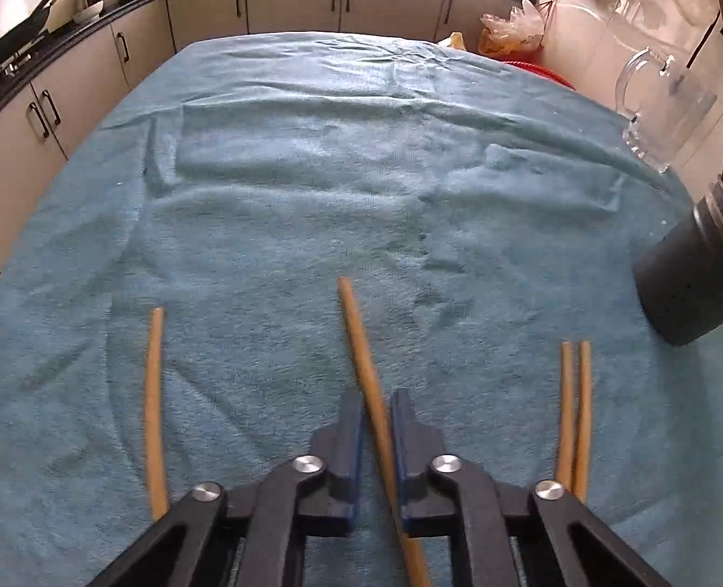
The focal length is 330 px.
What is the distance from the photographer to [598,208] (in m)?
0.204

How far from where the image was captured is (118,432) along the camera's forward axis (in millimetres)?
107

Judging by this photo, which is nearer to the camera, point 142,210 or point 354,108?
point 142,210

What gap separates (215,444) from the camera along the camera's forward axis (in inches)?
4.39

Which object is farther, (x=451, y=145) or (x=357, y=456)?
(x=451, y=145)

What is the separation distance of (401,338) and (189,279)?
10.4 cm

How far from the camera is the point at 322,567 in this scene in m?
0.092

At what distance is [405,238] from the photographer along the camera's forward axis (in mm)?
167

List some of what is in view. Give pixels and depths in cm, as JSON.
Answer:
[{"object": "blue towel", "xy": [299, 197], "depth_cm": 17.5}]

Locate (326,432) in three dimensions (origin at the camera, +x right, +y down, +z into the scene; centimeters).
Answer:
(-1.1, 4.2, 9.4)

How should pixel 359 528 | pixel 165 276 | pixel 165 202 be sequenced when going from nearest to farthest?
pixel 359 528, pixel 165 276, pixel 165 202

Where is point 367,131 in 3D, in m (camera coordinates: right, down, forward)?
(0.003, -0.113, 0.212)

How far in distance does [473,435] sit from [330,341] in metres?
0.072

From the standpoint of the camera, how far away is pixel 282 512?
5.9 centimetres

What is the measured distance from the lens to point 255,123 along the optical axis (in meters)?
0.210

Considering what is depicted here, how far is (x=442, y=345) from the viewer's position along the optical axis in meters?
0.140

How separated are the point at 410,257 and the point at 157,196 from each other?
0.156m

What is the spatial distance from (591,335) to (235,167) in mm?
230
